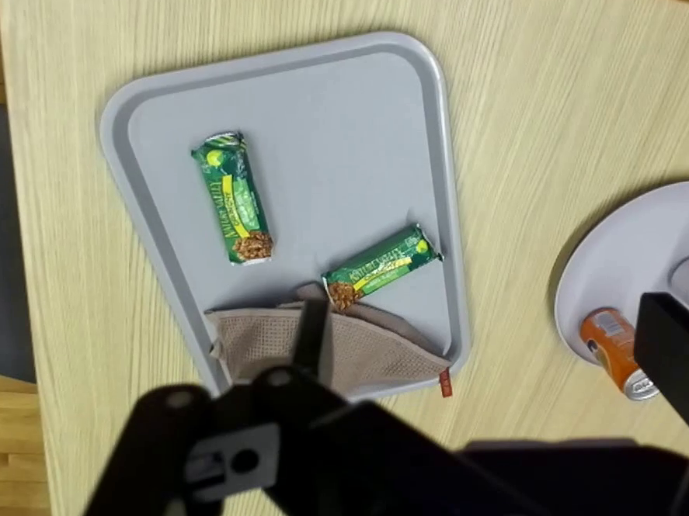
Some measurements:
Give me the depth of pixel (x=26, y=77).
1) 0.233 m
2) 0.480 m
2
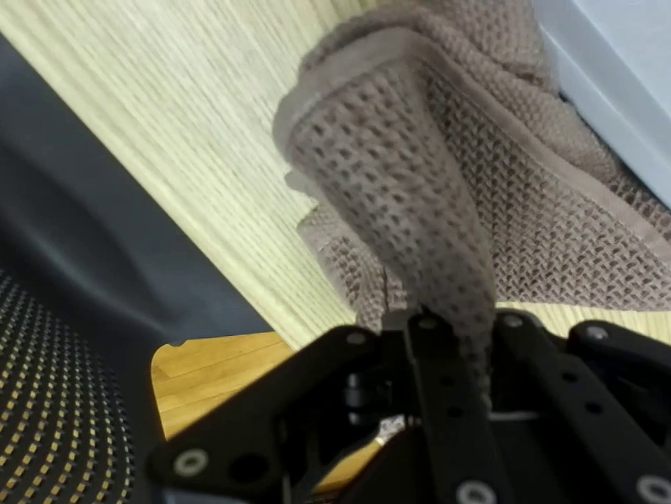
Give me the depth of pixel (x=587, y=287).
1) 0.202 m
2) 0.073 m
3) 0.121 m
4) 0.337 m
1
